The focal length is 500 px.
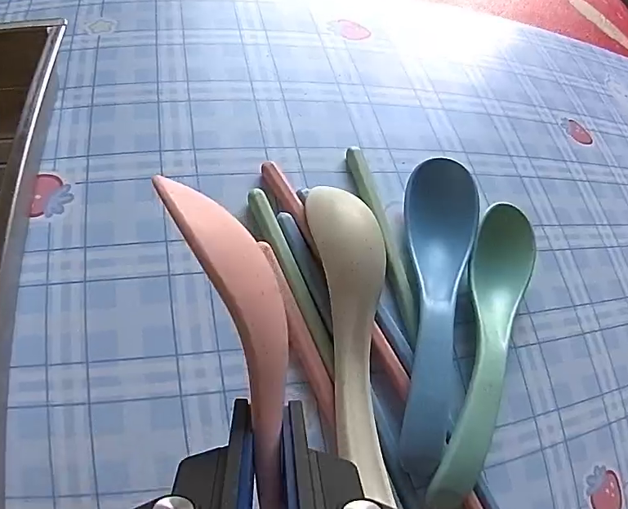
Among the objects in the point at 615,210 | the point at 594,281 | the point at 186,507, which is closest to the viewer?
the point at 186,507

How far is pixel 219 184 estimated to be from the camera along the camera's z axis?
22.5 centimetres

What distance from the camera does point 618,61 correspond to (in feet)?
1.420

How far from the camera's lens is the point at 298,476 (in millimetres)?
86

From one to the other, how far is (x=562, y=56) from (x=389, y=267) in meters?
0.311

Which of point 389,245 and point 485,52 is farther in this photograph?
point 485,52

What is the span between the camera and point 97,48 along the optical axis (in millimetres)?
253

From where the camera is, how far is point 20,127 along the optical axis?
0.548 ft

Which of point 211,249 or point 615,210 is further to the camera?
point 615,210

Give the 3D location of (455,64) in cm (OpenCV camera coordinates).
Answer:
(10.0, -13.2, 32.5)

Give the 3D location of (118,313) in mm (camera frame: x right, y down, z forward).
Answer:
(-75, 23, 184)

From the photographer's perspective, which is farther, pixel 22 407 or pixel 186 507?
pixel 22 407

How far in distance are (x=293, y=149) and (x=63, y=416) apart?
0.531 ft

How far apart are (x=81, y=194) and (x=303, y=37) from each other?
0.173 meters

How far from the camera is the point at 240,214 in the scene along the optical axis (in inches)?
8.64

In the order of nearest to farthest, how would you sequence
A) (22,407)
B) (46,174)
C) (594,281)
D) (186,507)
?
(186,507)
(22,407)
(46,174)
(594,281)

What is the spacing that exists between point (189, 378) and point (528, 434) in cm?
15.0

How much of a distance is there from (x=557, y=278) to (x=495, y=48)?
0.203m

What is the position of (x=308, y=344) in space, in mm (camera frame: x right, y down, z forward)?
(-2, 35, 192)

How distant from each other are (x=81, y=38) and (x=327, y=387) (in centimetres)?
23.8

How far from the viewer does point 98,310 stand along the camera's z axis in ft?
0.597

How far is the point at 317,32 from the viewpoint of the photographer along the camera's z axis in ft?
0.994

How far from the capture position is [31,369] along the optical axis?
16.3cm
